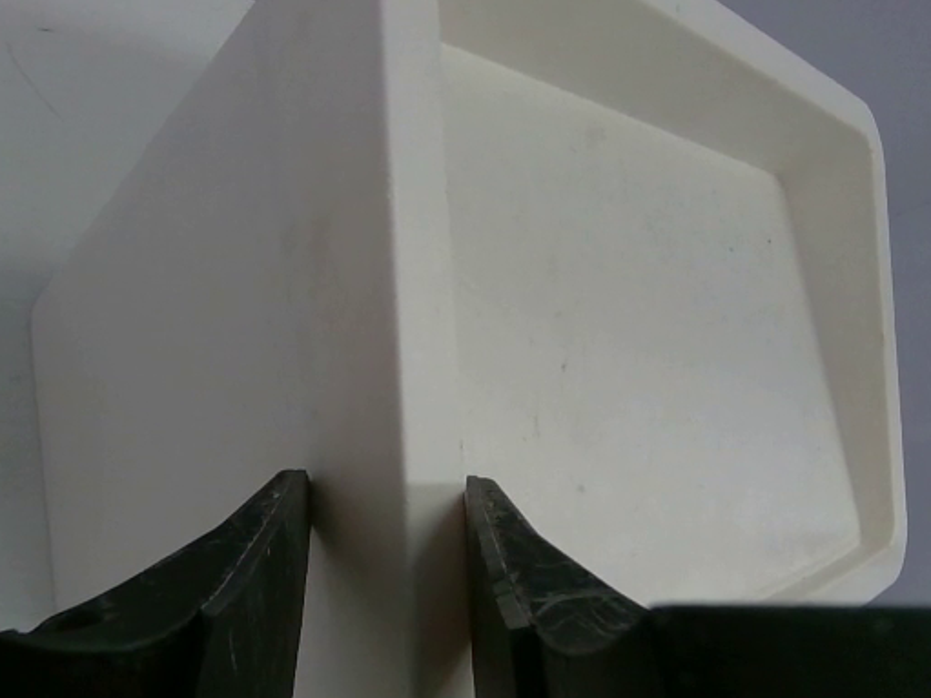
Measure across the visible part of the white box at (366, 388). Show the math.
Actual span ~ 36.1 cm
Endpoints: (40, 408), (893, 357)
Span in pixels = sqrt((893 - 40)**2 + (408 - 357)**2) = 855 px
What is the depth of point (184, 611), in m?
0.079
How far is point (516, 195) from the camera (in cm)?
20.9
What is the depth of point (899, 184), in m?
0.728
